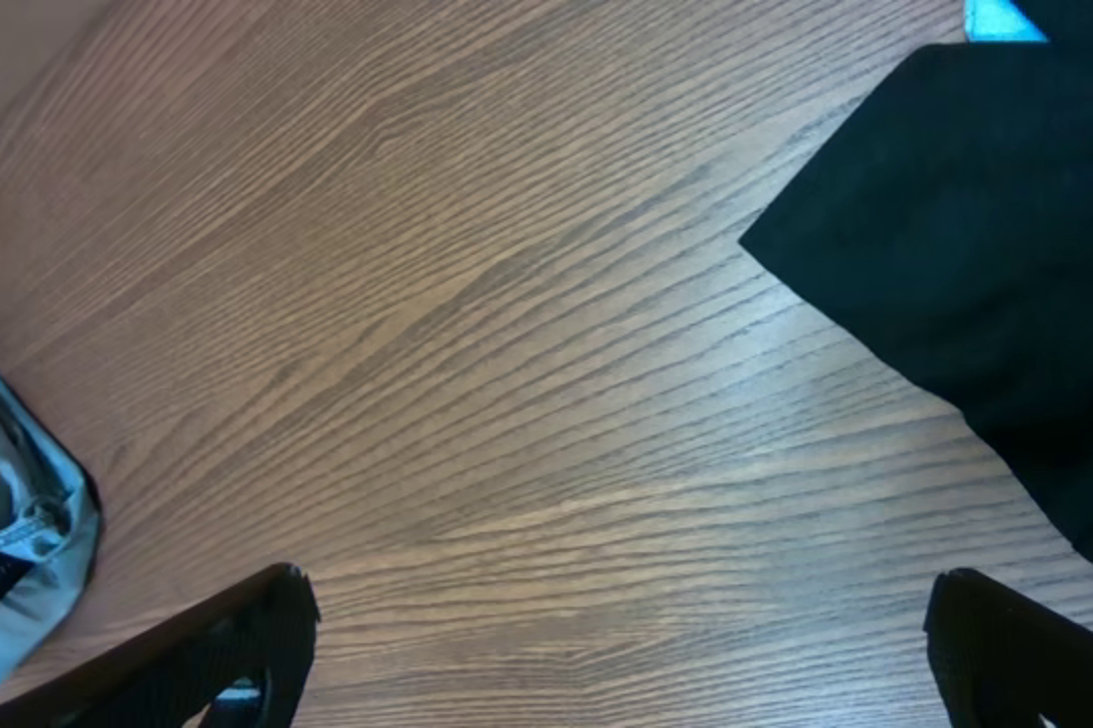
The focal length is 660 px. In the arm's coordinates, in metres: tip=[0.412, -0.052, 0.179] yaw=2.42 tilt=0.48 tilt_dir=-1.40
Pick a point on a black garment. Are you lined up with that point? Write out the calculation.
Black garment: at (992, 229)
Going straight down, the gripper lands at: (796, 391)
Error right in the picture ≈ 0.065 m
Error up in the picture ≈ 0.062 m
Picture right, in the arm's axes = (cos(yaw), sin(yaw)) = (cos(2.42), sin(2.42)) = (-0.751, 0.661)
Picture up, in the arm's axes = (-sin(yaw), cos(yaw)) = (-0.661, -0.751)
Move = error right × picture right + error up × picture up = 0.065 × (-0.751, 0.661) + 0.062 × (-0.661, -0.751) = (-0.090, -0.004) m
Goal = tip + move = (0.412, -0.052) + (-0.090, -0.004) = (0.322, -0.056) m
Distance to move = √((-0.090)² + (-0.004)²) = 0.090 m
Lined up (within 0.02 m)? 0.090 ≥ 0.02, so no
